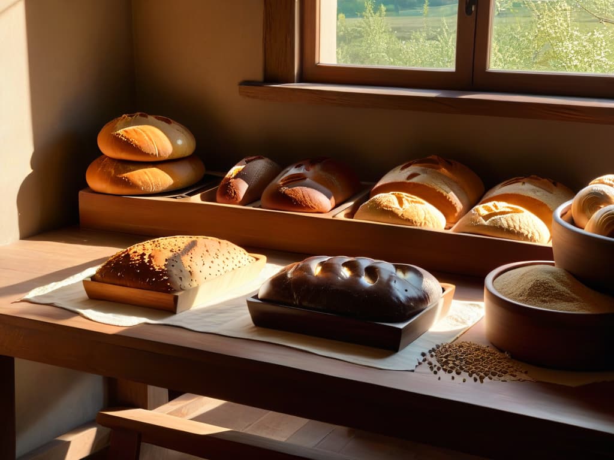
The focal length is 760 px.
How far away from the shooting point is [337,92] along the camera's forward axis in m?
2.19

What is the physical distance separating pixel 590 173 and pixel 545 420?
1.02m

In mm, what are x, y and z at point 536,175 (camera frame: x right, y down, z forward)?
(601, -142, 2004)

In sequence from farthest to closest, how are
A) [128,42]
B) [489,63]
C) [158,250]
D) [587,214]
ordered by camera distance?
[128,42], [489,63], [158,250], [587,214]

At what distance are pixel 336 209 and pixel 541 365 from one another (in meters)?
0.80

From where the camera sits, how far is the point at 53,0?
2.16 meters

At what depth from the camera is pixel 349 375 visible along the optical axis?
1.32 metres

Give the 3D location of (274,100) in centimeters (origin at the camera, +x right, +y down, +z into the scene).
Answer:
(-10, -39, 230)

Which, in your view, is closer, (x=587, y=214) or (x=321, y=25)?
(x=587, y=214)

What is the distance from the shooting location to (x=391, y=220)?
6.15 ft

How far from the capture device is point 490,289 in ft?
4.58

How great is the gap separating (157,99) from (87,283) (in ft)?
3.37

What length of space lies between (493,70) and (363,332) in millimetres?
1019

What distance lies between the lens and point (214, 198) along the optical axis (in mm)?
2191

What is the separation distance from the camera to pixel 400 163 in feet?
7.37

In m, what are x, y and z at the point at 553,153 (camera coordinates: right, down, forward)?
(0.66, -0.20, 2.05)

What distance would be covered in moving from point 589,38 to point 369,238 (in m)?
0.79

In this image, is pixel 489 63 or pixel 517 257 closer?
pixel 517 257

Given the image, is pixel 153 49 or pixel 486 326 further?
pixel 153 49

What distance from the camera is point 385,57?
225 cm

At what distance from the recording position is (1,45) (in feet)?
6.56

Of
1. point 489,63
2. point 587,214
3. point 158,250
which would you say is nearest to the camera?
point 587,214

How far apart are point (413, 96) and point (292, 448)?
3.25ft
